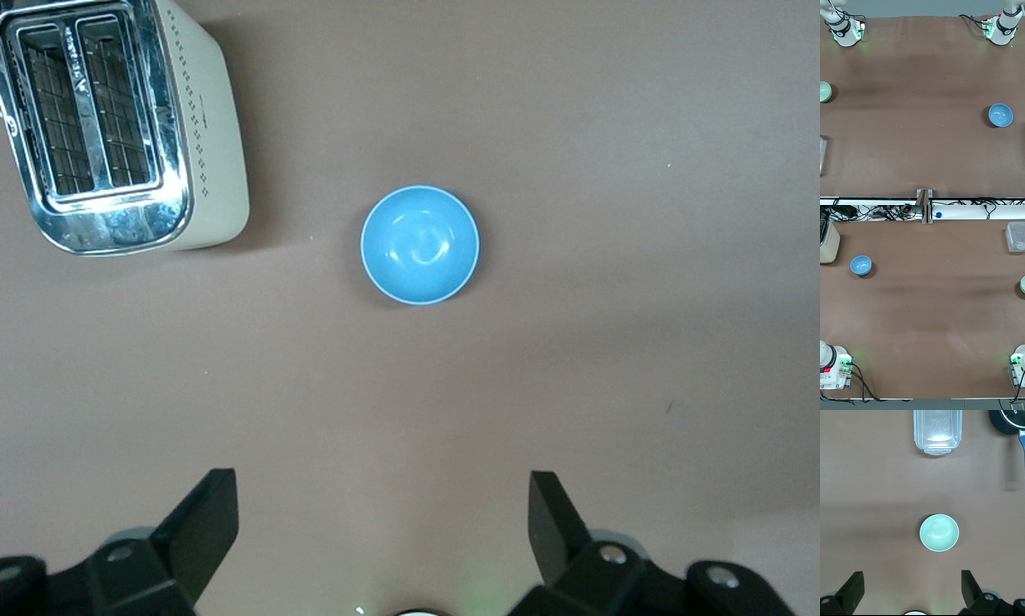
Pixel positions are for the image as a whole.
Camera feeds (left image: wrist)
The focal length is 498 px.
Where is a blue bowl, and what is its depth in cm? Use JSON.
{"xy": [422, 245], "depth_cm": 60.7}
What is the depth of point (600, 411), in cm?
65.1
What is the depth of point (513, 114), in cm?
59.4
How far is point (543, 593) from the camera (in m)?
0.088
